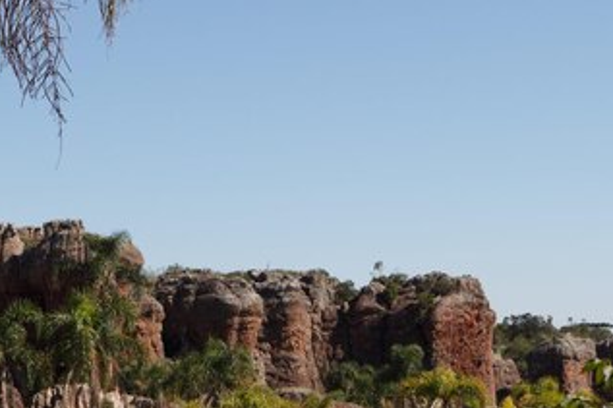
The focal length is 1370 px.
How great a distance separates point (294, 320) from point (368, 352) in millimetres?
5701

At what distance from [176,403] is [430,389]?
8351 mm

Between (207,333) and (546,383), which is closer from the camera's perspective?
(546,383)

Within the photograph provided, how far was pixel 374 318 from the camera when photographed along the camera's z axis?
6024 centimetres

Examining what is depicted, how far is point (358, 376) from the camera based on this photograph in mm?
54371

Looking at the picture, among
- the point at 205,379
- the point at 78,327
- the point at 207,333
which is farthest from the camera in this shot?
the point at 207,333

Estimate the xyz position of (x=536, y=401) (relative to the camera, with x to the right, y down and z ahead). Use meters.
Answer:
(1.31, 1.12, 7.88)

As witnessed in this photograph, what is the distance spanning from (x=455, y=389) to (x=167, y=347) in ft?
44.2

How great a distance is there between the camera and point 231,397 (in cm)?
3978

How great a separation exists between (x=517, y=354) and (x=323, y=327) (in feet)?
72.8

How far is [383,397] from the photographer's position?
5282 cm

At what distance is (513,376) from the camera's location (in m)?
65.8

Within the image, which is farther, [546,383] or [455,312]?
[455,312]

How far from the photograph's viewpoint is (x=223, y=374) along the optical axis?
4492 centimetres

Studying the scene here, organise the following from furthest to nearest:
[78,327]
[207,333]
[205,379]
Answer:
[207,333]
[205,379]
[78,327]

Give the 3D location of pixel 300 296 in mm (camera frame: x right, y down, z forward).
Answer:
(-243, 3795, 56099)

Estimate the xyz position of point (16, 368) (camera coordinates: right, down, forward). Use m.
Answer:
(-8.24, 4.67, 38.71)

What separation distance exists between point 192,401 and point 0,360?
6.41m

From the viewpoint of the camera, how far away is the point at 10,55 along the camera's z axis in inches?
329

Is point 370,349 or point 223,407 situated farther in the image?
point 370,349

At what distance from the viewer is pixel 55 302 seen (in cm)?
4440

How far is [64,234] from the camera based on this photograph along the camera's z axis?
149 feet

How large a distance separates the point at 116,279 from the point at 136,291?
1.08 m
